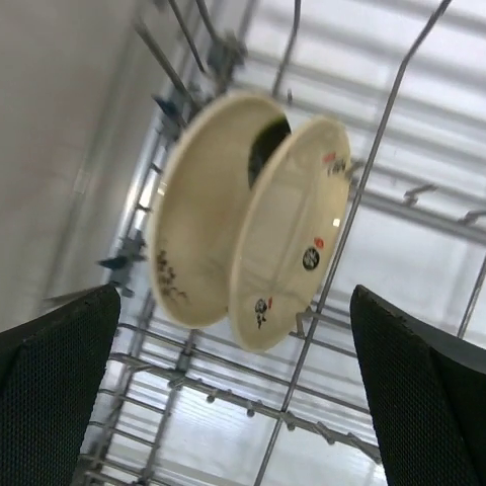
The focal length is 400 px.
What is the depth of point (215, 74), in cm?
32.3
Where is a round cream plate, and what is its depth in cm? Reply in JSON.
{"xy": [287, 238], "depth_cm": 28.5}
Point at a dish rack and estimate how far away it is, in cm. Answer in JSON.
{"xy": [170, 374], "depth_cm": 31.8}
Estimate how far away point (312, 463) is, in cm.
33.3
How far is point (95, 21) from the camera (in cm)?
29.5
